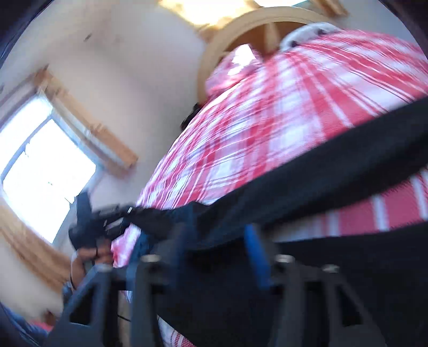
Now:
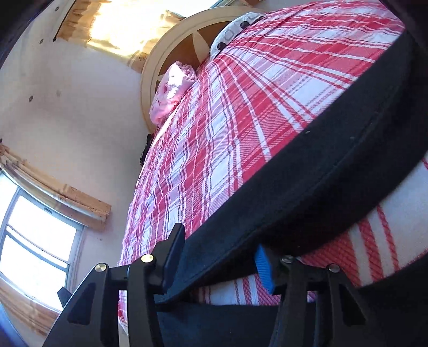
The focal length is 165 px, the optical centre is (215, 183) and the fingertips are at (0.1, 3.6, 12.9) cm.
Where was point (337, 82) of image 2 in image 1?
[403, 97]
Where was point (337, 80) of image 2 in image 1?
[403, 96]
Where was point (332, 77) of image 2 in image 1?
[399, 93]
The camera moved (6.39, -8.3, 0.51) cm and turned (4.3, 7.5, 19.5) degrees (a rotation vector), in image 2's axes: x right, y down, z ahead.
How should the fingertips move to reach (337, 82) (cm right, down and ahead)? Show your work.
In image 1: (403, 97)
Lens distortion: too large to triangulate
Depth ≈ 13.7 cm
Right of the camera ≈ 15.7 cm
Down from the camera ≈ -13.0 cm
Offset = (right, down, depth) - fingertips = (15.7, -13.0, 13.7) - (0.1, 3.6, 12.9) = (15.6, -16.6, 0.8) cm
Between the fingers? no
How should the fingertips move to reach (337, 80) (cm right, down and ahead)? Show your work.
In image 1: (403, 96)
Lens distortion: too large to triangulate
Depth ≈ 13.8 cm
Right of the camera ≈ 15.9 cm
Down from the camera ≈ -13.6 cm
Offset = (right, down, depth) - fingertips = (15.9, -13.6, 13.8) - (0.1, 3.6, 12.9) = (15.8, -17.2, 0.9) cm
Between the fingers? no
